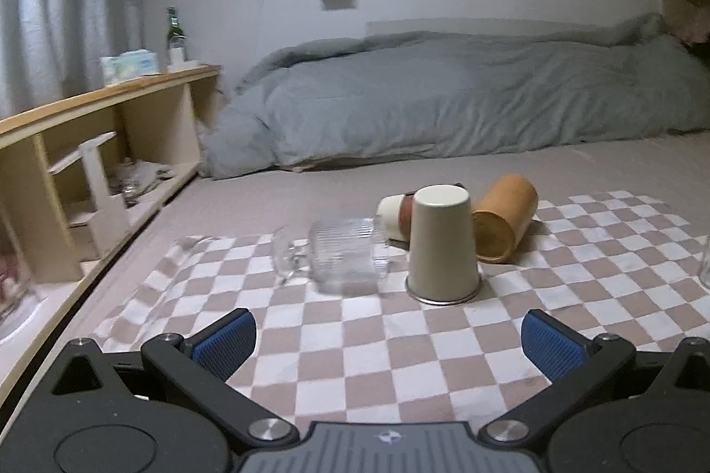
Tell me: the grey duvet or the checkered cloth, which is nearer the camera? The checkered cloth
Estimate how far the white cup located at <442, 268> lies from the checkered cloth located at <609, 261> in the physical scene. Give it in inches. About 8.4 inches
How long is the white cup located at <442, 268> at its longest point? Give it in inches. About 4.8 inches
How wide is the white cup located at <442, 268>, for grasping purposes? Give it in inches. About 2.5 inches
